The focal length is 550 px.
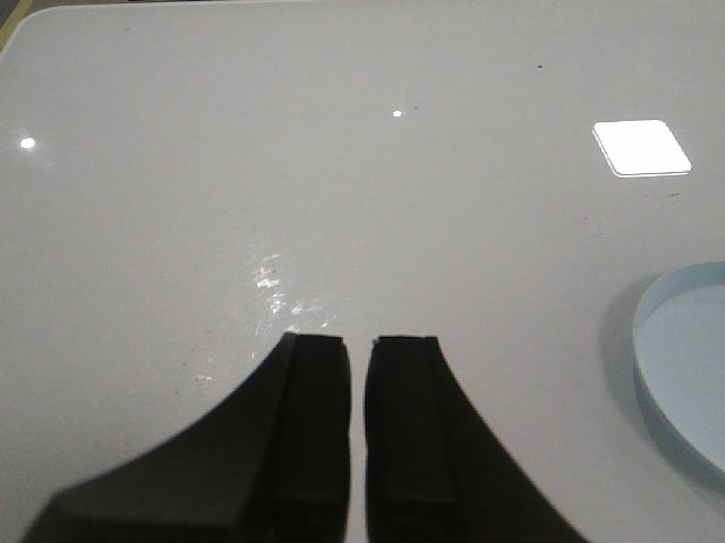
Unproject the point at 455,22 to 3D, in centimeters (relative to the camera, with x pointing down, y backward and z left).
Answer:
(-27.9, -69.5, -11.5)

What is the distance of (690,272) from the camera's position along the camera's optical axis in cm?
43.2

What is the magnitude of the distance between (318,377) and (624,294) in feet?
1.29

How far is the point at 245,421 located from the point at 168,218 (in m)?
0.43

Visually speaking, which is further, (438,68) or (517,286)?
(438,68)

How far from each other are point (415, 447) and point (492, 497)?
13 mm

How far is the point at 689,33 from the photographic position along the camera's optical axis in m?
0.69

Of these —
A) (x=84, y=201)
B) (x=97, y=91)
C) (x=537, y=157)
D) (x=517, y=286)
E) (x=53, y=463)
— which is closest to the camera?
(x=53, y=463)

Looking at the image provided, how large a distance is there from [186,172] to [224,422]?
467mm

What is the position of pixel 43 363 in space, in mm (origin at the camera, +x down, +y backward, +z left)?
(82, -389, 222)

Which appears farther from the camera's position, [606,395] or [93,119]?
[93,119]

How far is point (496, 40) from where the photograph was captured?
0.67 meters

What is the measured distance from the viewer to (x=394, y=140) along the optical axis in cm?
54.9

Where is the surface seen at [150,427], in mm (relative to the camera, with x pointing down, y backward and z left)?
(117, -362, 138)

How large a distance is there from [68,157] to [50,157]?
0.02 metres

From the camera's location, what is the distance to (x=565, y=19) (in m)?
0.70

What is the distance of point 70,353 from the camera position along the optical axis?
1.295ft

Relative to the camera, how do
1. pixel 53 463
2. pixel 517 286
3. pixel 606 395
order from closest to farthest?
pixel 53 463, pixel 606 395, pixel 517 286

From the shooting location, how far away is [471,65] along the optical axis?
2.082ft

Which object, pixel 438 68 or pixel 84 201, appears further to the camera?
pixel 438 68

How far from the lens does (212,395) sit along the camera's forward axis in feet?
1.23

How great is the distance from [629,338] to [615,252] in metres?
0.08

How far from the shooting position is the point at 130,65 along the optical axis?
2.055 feet
